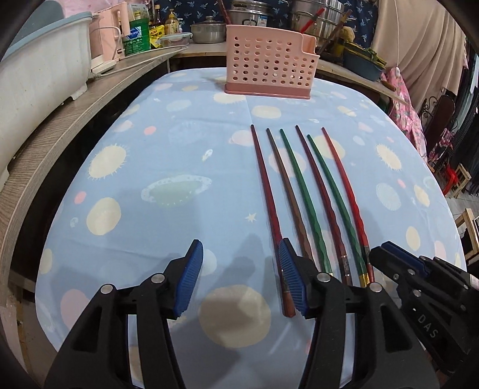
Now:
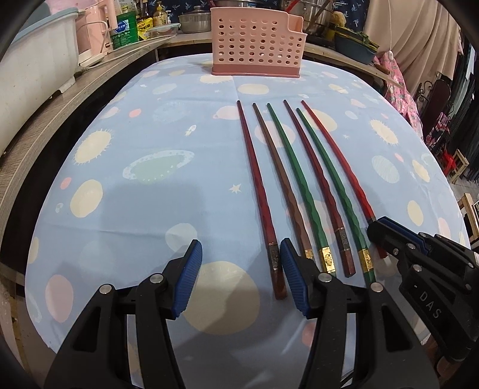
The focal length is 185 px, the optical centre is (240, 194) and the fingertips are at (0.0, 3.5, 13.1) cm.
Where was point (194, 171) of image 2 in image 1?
[212, 199]
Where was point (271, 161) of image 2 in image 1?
[284, 190]
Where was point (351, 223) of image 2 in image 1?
[354, 250]
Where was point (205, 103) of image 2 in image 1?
[220, 126]
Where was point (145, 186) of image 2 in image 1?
[163, 209]
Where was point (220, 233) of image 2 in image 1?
[235, 259]
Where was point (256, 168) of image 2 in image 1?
[270, 197]
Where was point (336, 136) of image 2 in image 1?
[345, 163]
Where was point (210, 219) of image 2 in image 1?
[227, 246]
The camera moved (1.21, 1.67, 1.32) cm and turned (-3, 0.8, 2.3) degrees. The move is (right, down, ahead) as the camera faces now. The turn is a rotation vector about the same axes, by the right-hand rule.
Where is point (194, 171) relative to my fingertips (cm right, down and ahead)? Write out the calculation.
Same point in image 1: (212, 199)
Lens distortion: small
Corrected for the turn = (212, 199) rotated by (3, -0.8, -2.3) degrees = (209, 190)
Disparity in y = 190 - 171 = 19 px
Pixels from centre = 190 - 194 = -4 px
Depth = (focal length * move down - pixels from centre * move ahead) / disparity = (185 * 1.67 - (-4) * 1.32) / 19 = (308.95 - (-5.28)) / 19 = 314.23 / 19 = 16.5 cm
Right of the camera = (x - centre x) * depth / focal length = (194 - 240) * 16.5 / 185 = -4.1 cm
Down from the camera = (y - centre y) * depth / focal length = (171 - 194) * 16.5 / 185 = -2.1 cm
From the fingertips = (right, down, depth) - fingertips = (-4.1, -2.1, 16.5) - (0.0, 3.5, 13.1) = (-4.1, -5.6, 3.4) cm
Between the fingers? no
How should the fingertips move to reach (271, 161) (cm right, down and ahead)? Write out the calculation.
Same point in image 1: (284, 190)
Lens distortion: small
Corrected for the turn = (284, 190) rotated by (3, -0.8, -2.3) degrees = (281, 179)
Disparity in y = 179 - 161 = 18 px
Pixels from centre = 179 - 194 = -15 px
Depth = (focal length * move down - pixels from centre * move ahead) / disparity = (185 * 1.67 - (-15) * 1.32) / 18 = (308.95 - (-19.8)) / 18 = 328.75 / 18 = 18.3 cm
Right of the camera = (x - centre x) * depth / focal length = (271 - 240) * 18.3 / 185 = 3.1 cm
Down from the camera = (y - centre y) * depth / focal length = (161 - 194) * 18.3 / 185 = -3.3 cm
From the fingertips = (right, down, depth) - fingertips = (3.1, -3.3, 18.3) - (0.0, 3.5, 13.1) = (3.1, -6.8, 5.2) cm
Between the fingers? no
